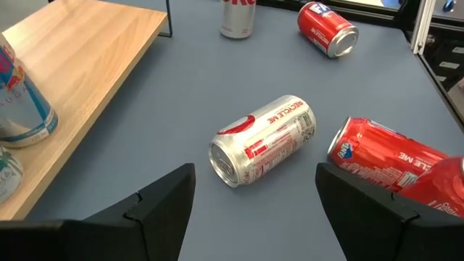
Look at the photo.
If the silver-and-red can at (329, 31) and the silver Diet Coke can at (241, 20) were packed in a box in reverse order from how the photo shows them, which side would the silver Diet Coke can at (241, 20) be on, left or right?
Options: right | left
right
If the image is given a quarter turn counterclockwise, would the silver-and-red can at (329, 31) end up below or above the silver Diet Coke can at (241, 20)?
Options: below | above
above
